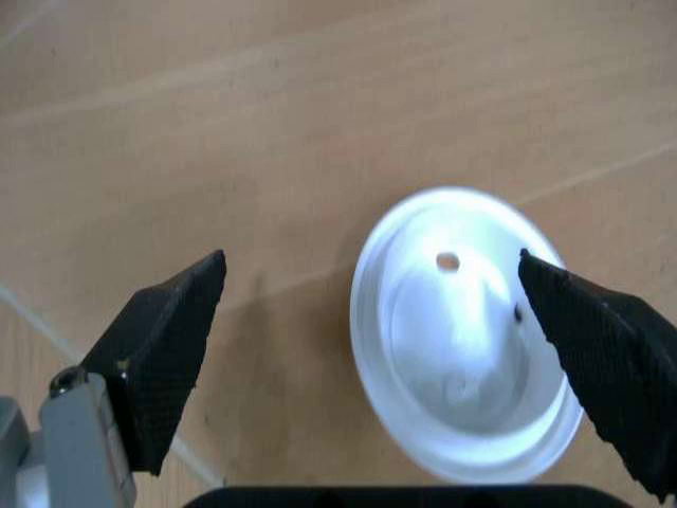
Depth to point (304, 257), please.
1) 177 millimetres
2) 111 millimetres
1) 177 millimetres
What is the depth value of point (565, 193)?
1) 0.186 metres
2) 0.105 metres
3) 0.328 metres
1) 0.186 metres
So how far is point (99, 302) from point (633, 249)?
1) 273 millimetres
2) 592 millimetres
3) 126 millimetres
1) 273 millimetres
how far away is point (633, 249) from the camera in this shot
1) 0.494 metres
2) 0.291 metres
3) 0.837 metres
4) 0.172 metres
4) 0.172 metres
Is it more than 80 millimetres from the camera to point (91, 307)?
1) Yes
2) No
1) Yes
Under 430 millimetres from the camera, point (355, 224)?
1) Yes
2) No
1) Yes
